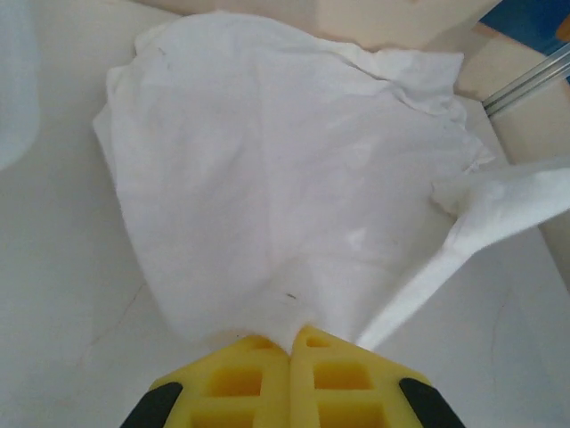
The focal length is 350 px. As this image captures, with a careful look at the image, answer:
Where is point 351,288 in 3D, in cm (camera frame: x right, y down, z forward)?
(6.7, 7.6, 35.7)

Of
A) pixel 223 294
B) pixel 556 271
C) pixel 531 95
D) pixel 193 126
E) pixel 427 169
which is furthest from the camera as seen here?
pixel 531 95

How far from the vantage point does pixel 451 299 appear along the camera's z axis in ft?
1.443

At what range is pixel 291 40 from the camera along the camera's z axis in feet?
1.442

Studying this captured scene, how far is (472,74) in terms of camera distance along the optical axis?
0.638 m

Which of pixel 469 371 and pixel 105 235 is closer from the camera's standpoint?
pixel 105 235

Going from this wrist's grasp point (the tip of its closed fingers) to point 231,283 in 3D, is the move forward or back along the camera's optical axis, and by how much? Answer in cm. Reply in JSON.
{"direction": "forward", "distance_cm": 19.7}

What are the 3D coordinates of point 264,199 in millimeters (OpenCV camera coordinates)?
(-20, -14, 342)

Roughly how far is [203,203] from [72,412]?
0.170 metres

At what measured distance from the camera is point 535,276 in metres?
0.571

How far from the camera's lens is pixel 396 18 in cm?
46.6

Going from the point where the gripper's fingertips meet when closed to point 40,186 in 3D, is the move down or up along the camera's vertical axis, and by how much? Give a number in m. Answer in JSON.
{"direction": "up", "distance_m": 0.054}

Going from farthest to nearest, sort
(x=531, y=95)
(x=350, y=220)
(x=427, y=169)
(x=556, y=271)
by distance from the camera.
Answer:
1. (x=531, y=95)
2. (x=556, y=271)
3. (x=427, y=169)
4. (x=350, y=220)

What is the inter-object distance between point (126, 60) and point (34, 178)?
146 mm

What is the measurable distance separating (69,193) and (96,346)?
0.113 meters

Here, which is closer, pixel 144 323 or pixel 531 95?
pixel 144 323

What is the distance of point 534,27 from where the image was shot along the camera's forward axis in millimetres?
555

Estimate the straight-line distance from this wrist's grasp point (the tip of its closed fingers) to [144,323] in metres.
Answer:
0.194

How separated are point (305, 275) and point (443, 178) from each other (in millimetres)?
298

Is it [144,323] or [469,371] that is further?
[469,371]

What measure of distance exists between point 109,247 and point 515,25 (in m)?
0.645

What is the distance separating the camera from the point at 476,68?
62.3cm

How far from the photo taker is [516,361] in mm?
459

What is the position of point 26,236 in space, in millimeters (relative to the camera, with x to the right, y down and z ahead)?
(-176, 16, 235)

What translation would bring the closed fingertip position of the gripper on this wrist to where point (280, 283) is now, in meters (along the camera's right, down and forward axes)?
(-0.006, 0.028, 0.225)

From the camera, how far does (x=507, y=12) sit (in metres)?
0.509

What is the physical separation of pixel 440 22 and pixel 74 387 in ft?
1.926
